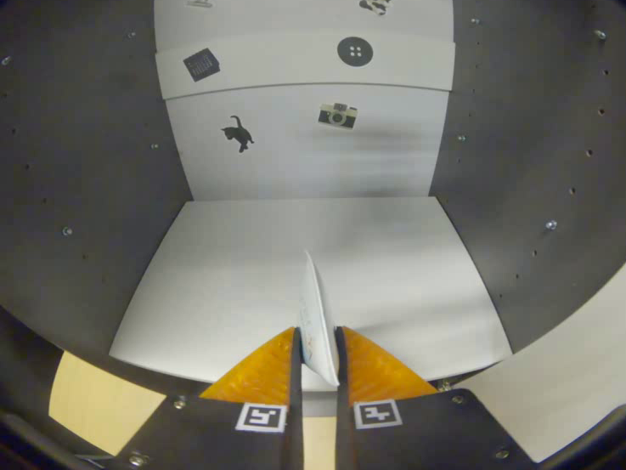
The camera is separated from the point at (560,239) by 12.6 cm.
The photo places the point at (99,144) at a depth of 17.9 cm.
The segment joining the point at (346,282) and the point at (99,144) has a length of 26.6 cm.
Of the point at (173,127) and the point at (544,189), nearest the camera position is the point at (544,189).
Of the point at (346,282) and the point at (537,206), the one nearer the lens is the point at (537,206).
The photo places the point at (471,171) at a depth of 25.1 cm.
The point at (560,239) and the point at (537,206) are 3.7 cm apart.
